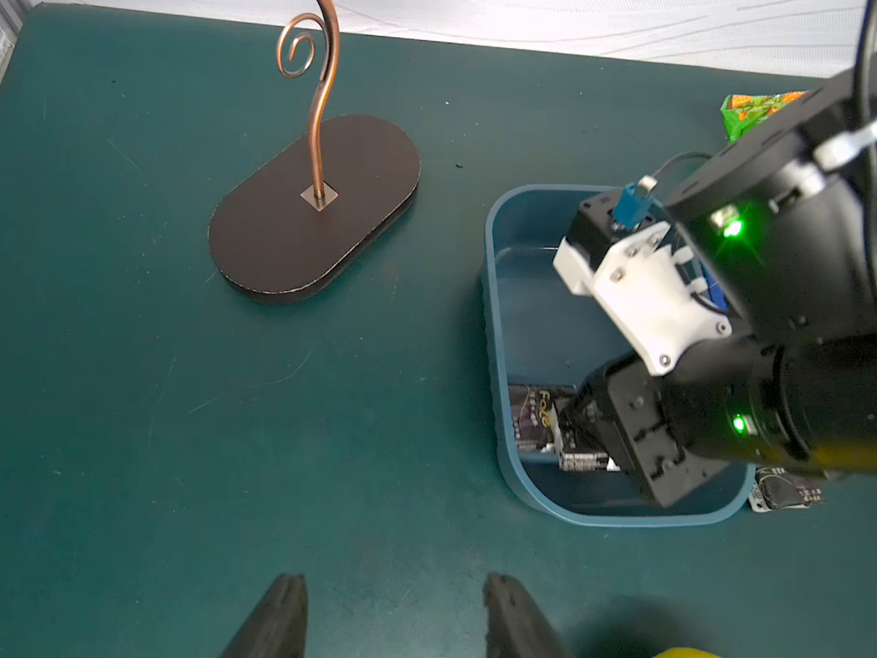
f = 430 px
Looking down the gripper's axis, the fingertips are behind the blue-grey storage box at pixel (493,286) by 23 cm.
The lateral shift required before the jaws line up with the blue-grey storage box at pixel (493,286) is 7 cm right.
